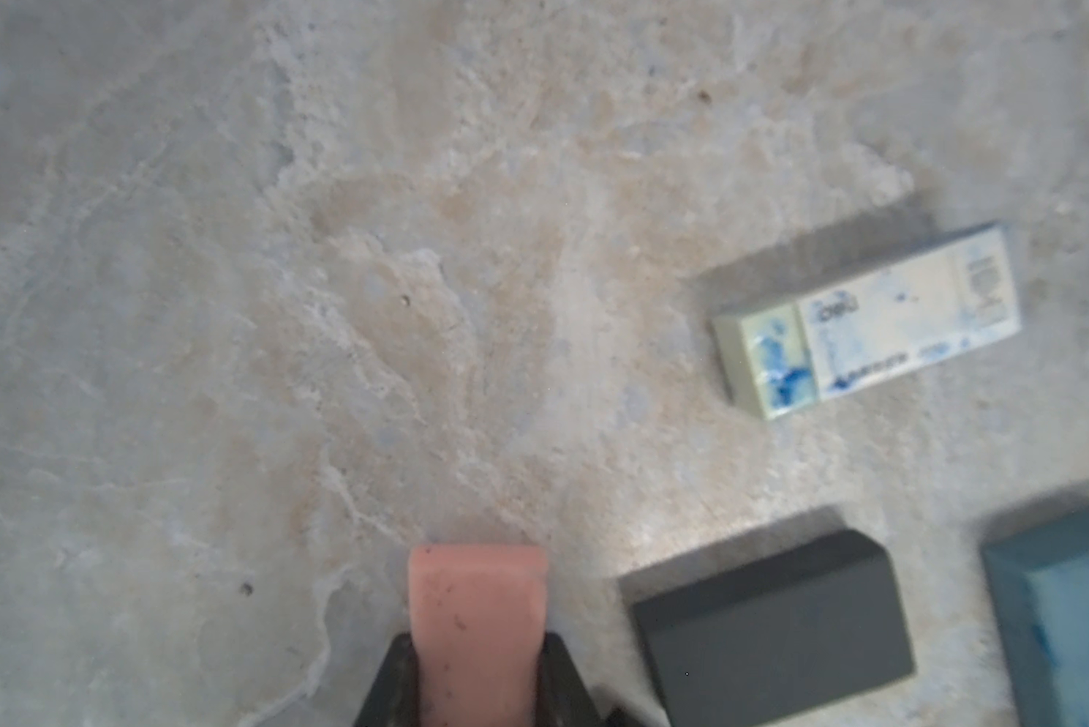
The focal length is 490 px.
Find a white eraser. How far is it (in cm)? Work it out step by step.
Pixel: (813, 346)
Edges: (854, 274), (889, 378)
Apparent span = sqrt((889 - 854)^2 + (378 - 274)^2) = 110 px
Physical span ≈ 1.7 cm
Depth = focal length * physical span / apparent span = 490 * 1.7 / 110 = 7.6 cm
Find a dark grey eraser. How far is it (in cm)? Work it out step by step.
Pixel: (779, 636)
Edges: (651, 676), (899, 596)
Apparent span = sqrt((899 - 651)^2 + (676 - 596)^2) = 261 px
Physical span ≈ 4.5 cm
Depth = focal length * physical span / apparent span = 490 * 4.5 / 261 = 8.4 cm
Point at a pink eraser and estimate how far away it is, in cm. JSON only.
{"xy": [477, 584], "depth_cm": 8.6}
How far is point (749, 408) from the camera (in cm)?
8.5
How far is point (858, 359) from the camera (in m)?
0.078
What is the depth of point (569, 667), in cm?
8.2
